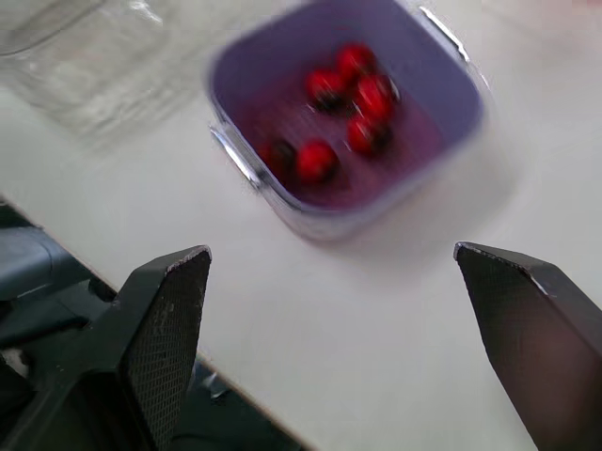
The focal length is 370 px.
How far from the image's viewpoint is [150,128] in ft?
0.99

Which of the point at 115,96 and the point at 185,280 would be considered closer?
the point at 185,280

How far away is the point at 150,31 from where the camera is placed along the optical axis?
1.068 ft

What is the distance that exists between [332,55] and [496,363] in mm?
258

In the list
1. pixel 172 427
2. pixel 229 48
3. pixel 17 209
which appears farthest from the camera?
pixel 17 209

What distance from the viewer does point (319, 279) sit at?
0.26 metres

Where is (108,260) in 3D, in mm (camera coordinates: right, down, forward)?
(-143, 25, 272)

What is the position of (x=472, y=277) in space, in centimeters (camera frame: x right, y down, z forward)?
(4.4, 1.3, 9.4)

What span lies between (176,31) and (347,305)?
0.28 metres

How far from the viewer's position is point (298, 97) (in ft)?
0.93

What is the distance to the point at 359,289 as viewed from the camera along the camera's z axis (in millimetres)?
258

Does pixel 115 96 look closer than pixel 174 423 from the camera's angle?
No

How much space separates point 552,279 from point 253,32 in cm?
21.7

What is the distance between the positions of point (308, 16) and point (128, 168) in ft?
0.58

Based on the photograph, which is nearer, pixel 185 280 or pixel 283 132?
pixel 185 280

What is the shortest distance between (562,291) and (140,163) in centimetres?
29.3

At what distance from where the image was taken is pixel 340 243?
266 mm

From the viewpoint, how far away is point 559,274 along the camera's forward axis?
2.79 inches

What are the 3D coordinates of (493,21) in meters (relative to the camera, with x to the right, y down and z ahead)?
(0.174, -0.188, 0.334)

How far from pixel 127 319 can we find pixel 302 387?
0.689 ft

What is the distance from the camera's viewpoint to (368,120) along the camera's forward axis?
25.4cm

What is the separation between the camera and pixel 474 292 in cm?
9.4

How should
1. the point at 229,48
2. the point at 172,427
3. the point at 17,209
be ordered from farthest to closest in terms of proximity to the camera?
the point at 17,209
the point at 229,48
the point at 172,427
